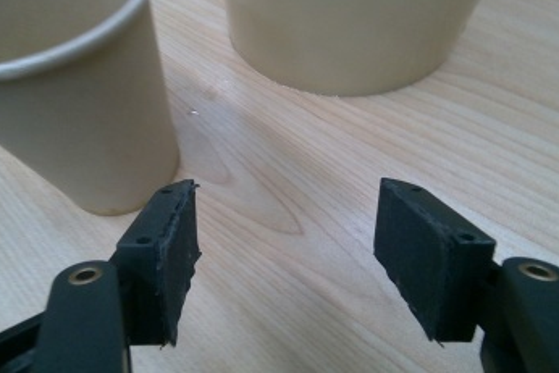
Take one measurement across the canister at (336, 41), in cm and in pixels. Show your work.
Real span ≈ 11.5 cm
Edges: (231, 41), (454, 41)
Apparent span = 454 − 231 = 223 px
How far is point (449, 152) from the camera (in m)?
0.160
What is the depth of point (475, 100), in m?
0.176
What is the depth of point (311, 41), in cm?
15.6
